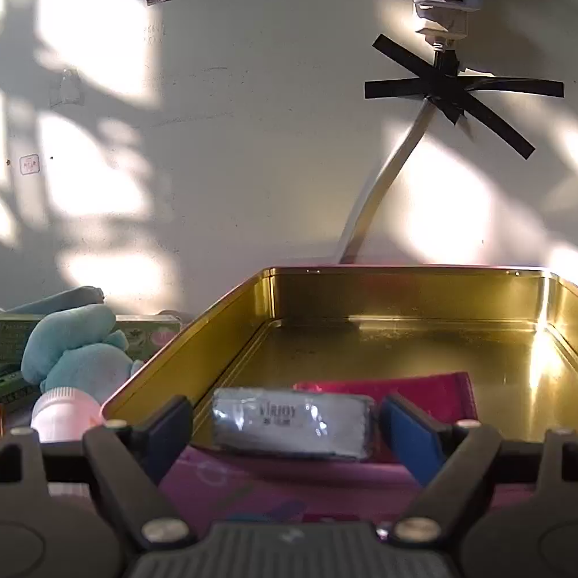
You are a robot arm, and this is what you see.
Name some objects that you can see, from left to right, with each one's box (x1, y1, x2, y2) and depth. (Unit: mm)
light blue plush toy: [21, 304, 143, 404], 278 mm
pink bottle: [30, 387, 104, 443], 214 mm
dark pink packet: [294, 372, 477, 463], 215 mm

